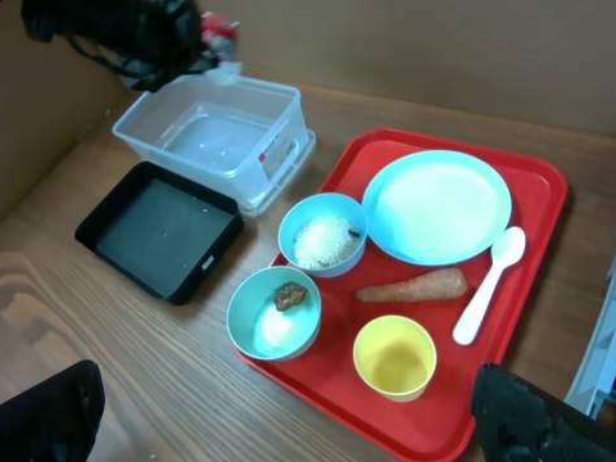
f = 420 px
[request] I want to know how far pixel (309, 288) is from the camera.
A: 79.2 cm
B: 52.0 cm
C: 34.1 cm
[reply] B: 52.0 cm
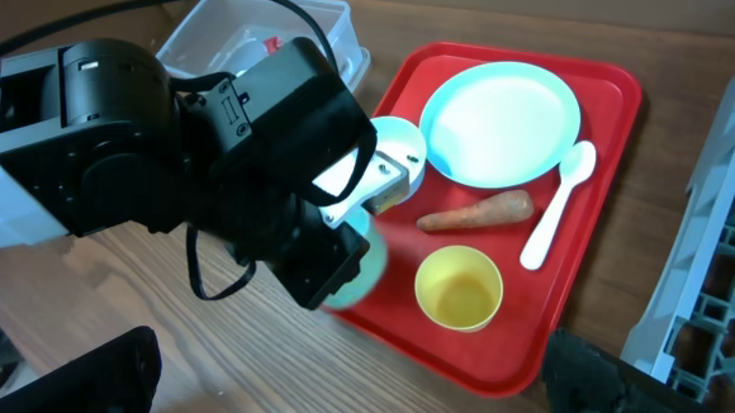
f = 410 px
[request] I want to know how far pixel (672, 12) is from the camera.
A: 48.8 cm
B: 23.1 cm
C: 217.1 cm
D: 102.9 cm
[reply] A: 48.8 cm
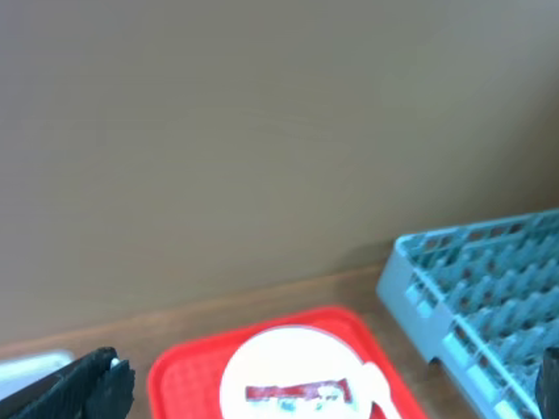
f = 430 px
[request] I want to know how far pixel (399, 340) is from the camera.
A: 140.4 cm
B: 40.9 cm
C: 93.1 cm
D: 61.7 cm
[reply] D: 61.7 cm
